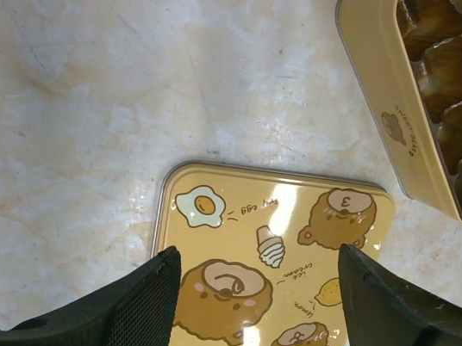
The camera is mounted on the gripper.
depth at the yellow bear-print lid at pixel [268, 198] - 26.0 centimeters.
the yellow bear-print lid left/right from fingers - Right by 0.6 centimeters.
